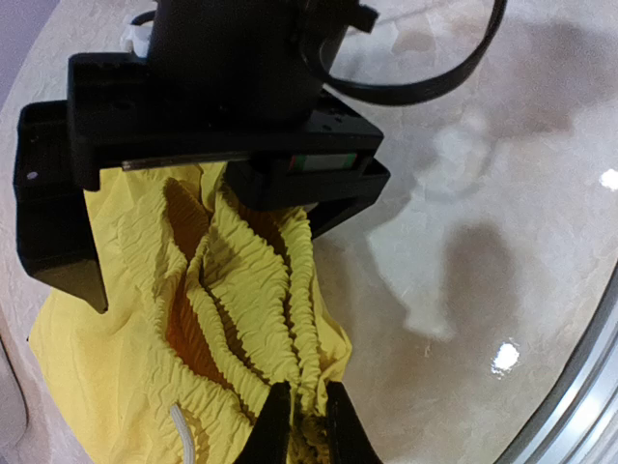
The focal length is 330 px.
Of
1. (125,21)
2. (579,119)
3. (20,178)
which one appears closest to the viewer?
(20,178)

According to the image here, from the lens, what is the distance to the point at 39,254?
0.062m

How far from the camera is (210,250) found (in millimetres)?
159

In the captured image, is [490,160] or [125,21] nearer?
[490,160]

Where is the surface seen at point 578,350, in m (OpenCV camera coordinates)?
(0.173, 0.078, 0.149)

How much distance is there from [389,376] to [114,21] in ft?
1.365

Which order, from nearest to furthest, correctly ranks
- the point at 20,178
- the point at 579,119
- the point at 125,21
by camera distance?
the point at 20,178
the point at 579,119
the point at 125,21

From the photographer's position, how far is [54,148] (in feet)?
0.253

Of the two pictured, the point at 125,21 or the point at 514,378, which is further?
the point at 125,21

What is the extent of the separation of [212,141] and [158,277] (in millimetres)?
127

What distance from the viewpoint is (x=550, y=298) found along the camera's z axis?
158mm

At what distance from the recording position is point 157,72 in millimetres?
79

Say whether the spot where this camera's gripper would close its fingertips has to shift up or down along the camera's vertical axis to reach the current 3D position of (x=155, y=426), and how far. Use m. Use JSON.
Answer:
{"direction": "down", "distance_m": 0.078}

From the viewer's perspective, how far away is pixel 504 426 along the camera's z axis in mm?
158

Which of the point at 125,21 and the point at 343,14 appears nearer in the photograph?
the point at 343,14

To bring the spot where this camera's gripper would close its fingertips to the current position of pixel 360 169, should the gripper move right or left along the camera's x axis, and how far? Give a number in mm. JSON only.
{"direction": "right", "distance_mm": 20}

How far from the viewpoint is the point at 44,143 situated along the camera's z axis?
0.252ft

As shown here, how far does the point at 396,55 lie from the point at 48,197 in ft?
0.679

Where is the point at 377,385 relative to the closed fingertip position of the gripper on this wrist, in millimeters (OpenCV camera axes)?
(42, 43, 89)

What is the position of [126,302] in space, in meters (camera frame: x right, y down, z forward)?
(-0.121, 0.051, 0.196)

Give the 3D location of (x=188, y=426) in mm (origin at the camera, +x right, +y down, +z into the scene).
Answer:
(-64, 109, 150)

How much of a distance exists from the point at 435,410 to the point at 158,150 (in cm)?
20.1

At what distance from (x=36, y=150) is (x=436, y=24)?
236 millimetres

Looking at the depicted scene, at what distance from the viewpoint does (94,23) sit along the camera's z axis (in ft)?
0.917

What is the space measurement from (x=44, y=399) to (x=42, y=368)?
2.60 inches

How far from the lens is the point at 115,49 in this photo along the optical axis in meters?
0.261

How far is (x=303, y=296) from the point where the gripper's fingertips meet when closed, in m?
0.040
